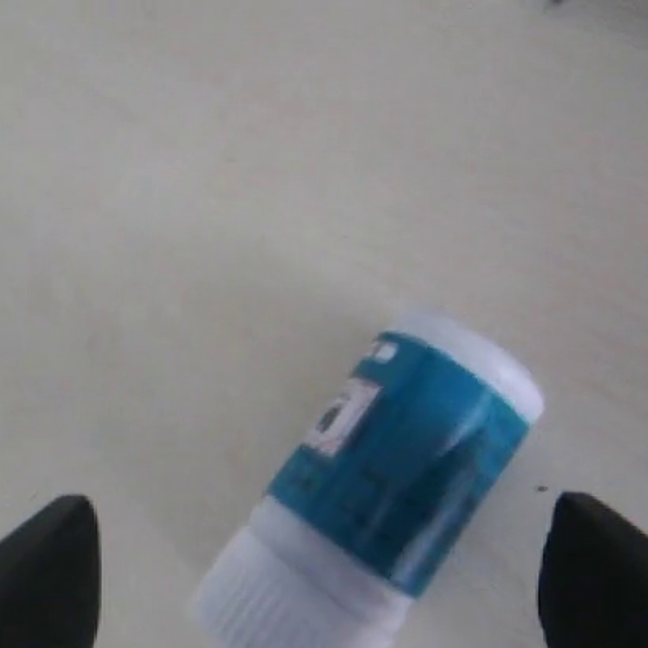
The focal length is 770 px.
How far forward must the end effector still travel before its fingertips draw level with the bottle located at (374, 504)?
0.5 in

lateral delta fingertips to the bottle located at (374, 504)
Right by 0.4 in

